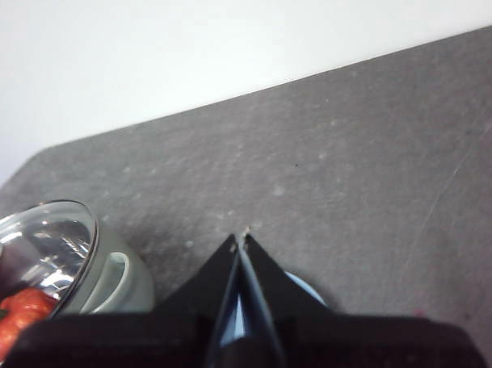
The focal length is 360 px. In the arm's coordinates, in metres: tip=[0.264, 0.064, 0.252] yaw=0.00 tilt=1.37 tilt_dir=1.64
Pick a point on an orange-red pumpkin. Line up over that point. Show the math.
Orange-red pumpkin: pixel (11, 324)
Going straight down, the gripper lands: below the image
Gap right in the image ≈ -0.286 m
Gap up in the image ≈ 0.121 m
Image right, in the arm's axes = (cos(yaw), sin(yaw)) = (cos(0.00), sin(0.00)) = (1.000, 0.000)
Image up, in the arm's axes = (-sin(yaw), cos(yaw)) = (0.000, 1.000)
Move = gap right × image right + gap up × image up = -0.286 × (1.000, 0.000) + 0.121 × (0.000, 1.000) = (-0.286, 0.121) m
Target = tip + move = (0.264, 0.064) + (-0.286, 0.121) = (-0.022, 0.185) m
Length of the move = √((-0.286)² + 0.121²) = 0.311 m
Lined up before the move (within 0.02 m)? 0.311 ≥ 0.02, so no
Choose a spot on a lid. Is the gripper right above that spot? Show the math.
Lid: pixel (35, 251)
Going straight down, the gripper lands: below the image
Gap right in the image ≈ -0.315 m
Gap up in the image ≈ 0.229 m
Image right, in the arm's axes = (cos(yaw), sin(yaw)) = (cos(0.00), sin(0.00)) = (1.000, 0.000)
Image up, in the arm's axes = (-sin(yaw), cos(yaw)) = (0.000, 1.000)
Move = gap right × image right + gap up × image up = -0.315 × (1.000, 0.000) + 0.229 × (0.000, 1.000) = (-0.315, 0.229) m
Target = tip + move = (0.264, 0.064) + (-0.315, 0.229) = (-0.051, 0.293) m
Length of the move = √((-0.315)² + 0.229²) = 0.389 m
Lined up (within 0.02 m)? 0.389 ≥ 0.02, so no
